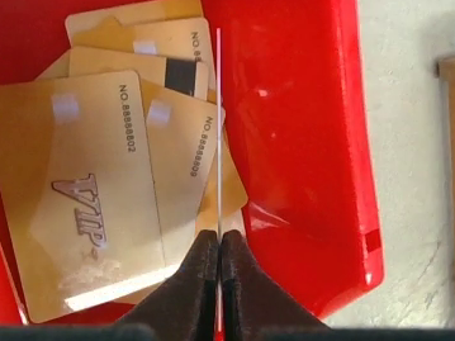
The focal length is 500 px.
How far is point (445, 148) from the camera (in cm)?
28.1
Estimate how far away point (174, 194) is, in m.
0.195
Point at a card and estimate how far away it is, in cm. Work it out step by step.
Pixel: (67, 137)
Opposite edges: (57, 79), (102, 302)
Apparent size = sqrt((102 - 57)^2 + (302 - 79)^2) = 227 px
Actual size ≈ 8.3 cm
Distance = focal length * actual size / apparent size = 500 * 8.3 / 227 = 18.3 cm
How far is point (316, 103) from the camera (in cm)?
15.9
